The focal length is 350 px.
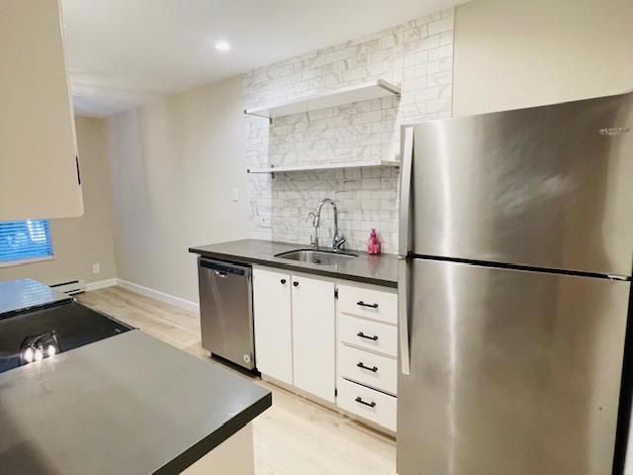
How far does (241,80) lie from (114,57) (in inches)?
40.5

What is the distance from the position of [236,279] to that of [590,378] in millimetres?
2093

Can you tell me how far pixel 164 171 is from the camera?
4.20 meters

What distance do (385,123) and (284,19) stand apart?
36.0 inches

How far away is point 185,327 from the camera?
145 inches

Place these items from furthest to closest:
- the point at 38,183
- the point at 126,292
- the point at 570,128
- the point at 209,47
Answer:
the point at 126,292
the point at 209,47
the point at 570,128
the point at 38,183

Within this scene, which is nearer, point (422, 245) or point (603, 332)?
point (603, 332)

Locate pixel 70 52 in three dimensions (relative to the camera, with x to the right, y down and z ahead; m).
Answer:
(-1.86, -1.39, 2.61)

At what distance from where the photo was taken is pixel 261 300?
2479 millimetres

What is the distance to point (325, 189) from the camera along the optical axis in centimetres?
274

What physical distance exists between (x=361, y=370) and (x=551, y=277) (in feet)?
3.75

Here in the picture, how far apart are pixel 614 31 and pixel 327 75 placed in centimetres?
167

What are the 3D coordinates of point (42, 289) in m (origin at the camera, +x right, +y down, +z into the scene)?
(-1.42, 0.27, 1.78)

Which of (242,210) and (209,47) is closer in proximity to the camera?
(209,47)

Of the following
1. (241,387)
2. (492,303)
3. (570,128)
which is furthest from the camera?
(492,303)

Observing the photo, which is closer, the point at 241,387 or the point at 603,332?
the point at 241,387

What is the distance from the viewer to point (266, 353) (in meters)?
2.52

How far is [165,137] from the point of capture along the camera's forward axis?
4109 mm

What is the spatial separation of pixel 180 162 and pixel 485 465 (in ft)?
12.7

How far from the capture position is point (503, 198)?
1.31m

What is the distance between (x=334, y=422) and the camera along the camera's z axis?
2.16 meters

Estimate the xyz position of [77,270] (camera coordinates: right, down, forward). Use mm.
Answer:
(-3403, 472, 4922)

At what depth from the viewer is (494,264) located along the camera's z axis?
1.37 meters
